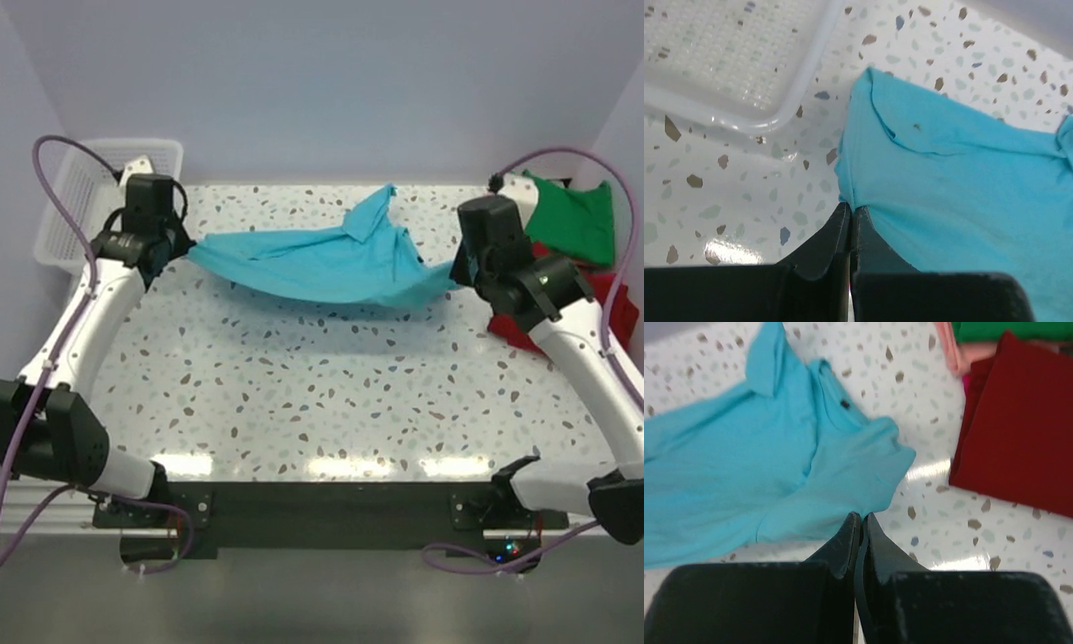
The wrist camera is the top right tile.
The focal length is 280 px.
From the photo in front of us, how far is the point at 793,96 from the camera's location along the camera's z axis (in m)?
0.362

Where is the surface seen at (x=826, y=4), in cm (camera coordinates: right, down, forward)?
(-4.3, -21.2, 37.8)

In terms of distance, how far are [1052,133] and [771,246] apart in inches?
17.33

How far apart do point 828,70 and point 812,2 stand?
9.4 cm

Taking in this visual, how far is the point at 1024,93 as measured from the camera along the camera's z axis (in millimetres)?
419

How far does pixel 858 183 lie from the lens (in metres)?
0.344

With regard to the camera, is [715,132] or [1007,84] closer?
[715,132]

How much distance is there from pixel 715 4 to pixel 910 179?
1.078ft

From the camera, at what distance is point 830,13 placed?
0.378 metres

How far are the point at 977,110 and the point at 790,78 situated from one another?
0.260m

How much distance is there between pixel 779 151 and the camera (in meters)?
0.355

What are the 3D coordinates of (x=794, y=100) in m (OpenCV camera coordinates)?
(-0.081, -0.077, 0.362)

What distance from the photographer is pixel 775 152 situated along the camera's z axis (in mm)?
354

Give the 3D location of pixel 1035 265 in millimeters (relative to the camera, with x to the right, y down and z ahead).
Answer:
(250, 147, 380)

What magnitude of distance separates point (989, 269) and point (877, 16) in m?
0.378

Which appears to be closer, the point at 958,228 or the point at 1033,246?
the point at 958,228

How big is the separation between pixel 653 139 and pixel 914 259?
34.2 centimetres

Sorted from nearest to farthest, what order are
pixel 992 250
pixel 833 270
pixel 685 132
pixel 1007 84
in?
pixel 833 270
pixel 685 132
pixel 992 250
pixel 1007 84

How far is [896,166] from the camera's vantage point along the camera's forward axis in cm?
36.1

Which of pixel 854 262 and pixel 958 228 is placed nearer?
pixel 854 262

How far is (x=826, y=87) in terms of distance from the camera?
14.58 inches

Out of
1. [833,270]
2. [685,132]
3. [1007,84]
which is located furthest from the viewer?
[1007,84]

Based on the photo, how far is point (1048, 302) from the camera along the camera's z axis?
0.371 metres
